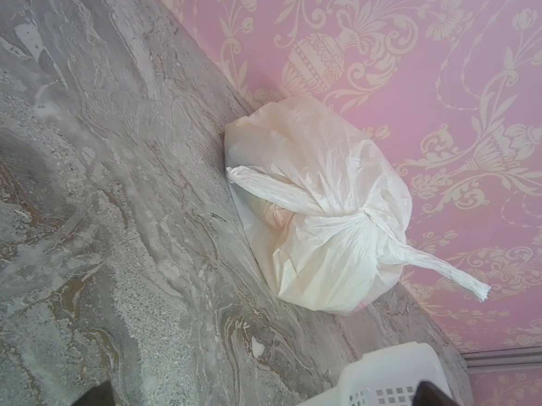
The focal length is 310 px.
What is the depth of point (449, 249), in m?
0.647
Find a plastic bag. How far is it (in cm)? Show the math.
Pixel: (313, 162)
Edge pixels: (267, 282), (400, 177)
Apparent size = √((400 - 267)² + (282 - 177)²) = 169 px
Real size ≈ 18.8 cm
Distance = focal length · real size / apparent size = 310 · 18.8 / 169 = 34.5 cm
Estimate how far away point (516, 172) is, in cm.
50.5
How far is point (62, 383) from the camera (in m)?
0.213
